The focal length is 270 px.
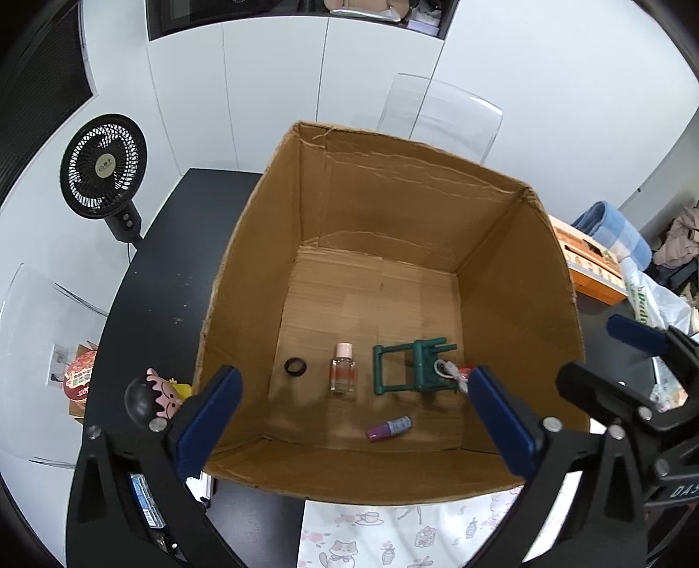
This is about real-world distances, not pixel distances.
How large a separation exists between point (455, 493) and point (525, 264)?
0.245 metres

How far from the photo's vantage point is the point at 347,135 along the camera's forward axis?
237 mm

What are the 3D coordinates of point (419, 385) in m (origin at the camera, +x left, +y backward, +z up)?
(-0.075, -0.291, -0.110)

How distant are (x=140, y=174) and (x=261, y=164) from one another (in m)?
0.925

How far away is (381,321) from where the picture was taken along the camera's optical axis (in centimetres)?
37.1

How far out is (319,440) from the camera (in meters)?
0.291

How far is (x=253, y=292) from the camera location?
0.688 feet

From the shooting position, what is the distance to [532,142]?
3.015 feet

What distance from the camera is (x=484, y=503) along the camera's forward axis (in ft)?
0.914

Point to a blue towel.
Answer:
(616, 234)

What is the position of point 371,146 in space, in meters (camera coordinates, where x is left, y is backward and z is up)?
(-0.018, -0.250, 0.149)

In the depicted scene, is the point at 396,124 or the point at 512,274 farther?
the point at 396,124

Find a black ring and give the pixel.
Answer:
(296, 366)

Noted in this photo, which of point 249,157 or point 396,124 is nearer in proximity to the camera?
point 396,124

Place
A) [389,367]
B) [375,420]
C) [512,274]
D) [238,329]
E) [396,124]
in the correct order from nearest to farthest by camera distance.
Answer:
1. [238,329]
2. [512,274]
3. [375,420]
4. [389,367]
5. [396,124]

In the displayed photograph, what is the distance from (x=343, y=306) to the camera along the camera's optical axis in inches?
14.70

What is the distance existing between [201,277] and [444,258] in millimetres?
384

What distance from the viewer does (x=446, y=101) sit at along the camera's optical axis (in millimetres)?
837

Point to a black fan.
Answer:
[105,166]

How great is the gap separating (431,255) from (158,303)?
0.440m

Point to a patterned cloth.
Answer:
(393,533)

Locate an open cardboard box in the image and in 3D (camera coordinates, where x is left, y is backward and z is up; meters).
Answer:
(245, 280), at (0.081, -0.187, 0.007)

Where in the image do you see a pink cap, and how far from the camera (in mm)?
(344,350), 325 mm
